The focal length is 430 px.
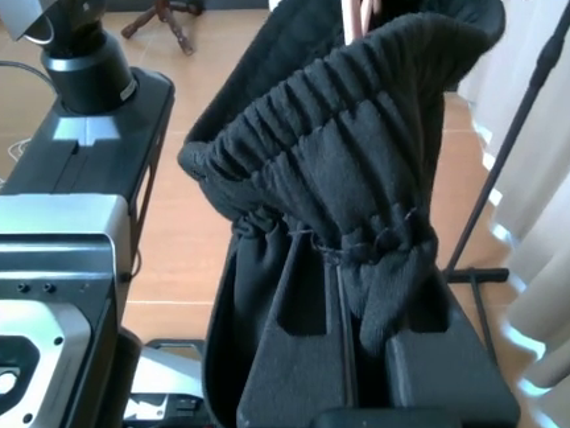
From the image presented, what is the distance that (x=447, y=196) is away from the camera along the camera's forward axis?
162.0 cm

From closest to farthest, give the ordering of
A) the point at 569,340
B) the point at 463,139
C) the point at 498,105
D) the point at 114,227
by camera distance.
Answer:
1. the point at 114,227
2. the point at 569,340
3. the point at 498,105
4. the point at 463,139

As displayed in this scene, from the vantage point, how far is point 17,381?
0.368 metres

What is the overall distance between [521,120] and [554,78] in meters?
0.255

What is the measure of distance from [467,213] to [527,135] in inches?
16.96

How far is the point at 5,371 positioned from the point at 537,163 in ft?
4.146

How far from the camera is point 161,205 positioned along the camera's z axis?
64.45 inches

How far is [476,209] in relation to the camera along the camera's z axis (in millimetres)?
1108

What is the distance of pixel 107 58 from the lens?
49.6 cm

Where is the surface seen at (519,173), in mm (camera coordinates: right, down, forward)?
(739, -127, 1280)

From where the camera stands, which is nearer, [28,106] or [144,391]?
[144,391]

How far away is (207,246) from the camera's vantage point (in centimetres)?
150.8

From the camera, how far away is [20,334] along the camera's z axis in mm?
381

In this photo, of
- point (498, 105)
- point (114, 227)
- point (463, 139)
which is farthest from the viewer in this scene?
point (463, 139)

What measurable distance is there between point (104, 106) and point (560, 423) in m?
1.254

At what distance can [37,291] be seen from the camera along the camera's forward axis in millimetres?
424

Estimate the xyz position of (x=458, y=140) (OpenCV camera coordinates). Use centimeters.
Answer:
(76.2, -32.0, 180.7)

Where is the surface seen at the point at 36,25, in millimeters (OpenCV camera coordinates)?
(-248, -188, 443)

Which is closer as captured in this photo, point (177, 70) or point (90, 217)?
point (90, 217)

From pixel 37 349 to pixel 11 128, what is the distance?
209.6cm

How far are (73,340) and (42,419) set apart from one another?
64 mm

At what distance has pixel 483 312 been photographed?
1299mm

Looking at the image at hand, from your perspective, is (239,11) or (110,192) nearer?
(110,192)
